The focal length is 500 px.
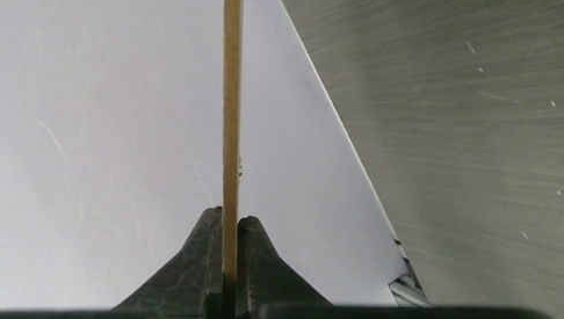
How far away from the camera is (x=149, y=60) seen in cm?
59.1

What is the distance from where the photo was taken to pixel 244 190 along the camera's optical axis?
656 millimetres

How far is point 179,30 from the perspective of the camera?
60.2 cm

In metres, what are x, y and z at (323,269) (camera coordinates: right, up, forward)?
(0.057, -0.155, 0.713)

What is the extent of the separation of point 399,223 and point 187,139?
0.278 metres

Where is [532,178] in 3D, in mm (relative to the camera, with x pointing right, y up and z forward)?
(183, -14, 382)

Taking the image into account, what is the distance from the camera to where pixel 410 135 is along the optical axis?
0.490 metres

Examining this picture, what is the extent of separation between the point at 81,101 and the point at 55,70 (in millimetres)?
45

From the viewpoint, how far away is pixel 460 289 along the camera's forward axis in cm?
57.3

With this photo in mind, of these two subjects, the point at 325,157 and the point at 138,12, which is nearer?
the point at 138,12

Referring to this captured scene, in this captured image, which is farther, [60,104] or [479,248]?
[60,104]

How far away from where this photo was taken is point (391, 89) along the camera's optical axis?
47.6 centimetres

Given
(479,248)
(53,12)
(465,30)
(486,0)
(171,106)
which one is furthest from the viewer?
(171,106)

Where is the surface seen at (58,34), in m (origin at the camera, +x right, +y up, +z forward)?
(-0.253, 0.142, 0.549)

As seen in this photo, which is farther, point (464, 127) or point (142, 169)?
point (142, 169)

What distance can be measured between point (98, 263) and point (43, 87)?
0.218m

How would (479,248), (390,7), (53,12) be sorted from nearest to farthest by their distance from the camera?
(390,7)
(479,248)
(53,12)

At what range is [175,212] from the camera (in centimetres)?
62.2

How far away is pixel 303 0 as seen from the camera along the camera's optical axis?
52.4 cm

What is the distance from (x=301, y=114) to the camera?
67.8 cm

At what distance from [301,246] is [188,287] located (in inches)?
24.36

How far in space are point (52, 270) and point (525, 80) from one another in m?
0.521

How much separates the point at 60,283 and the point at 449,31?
0.496m
